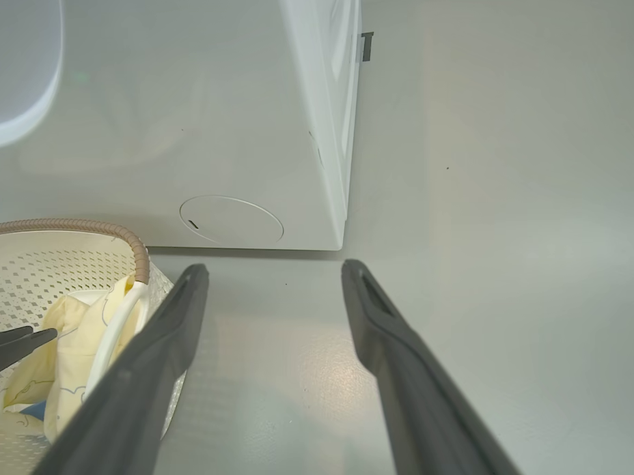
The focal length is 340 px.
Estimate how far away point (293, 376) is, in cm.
32.4
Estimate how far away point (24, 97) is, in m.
0.251
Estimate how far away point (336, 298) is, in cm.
34.7
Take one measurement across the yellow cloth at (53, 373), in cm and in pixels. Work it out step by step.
True size ≈ 16.3 cm
Opposite edges: (18, 433), (100, 297)
Size in the image = √((100 - 18)² + (433 - 297)²) = 159 px
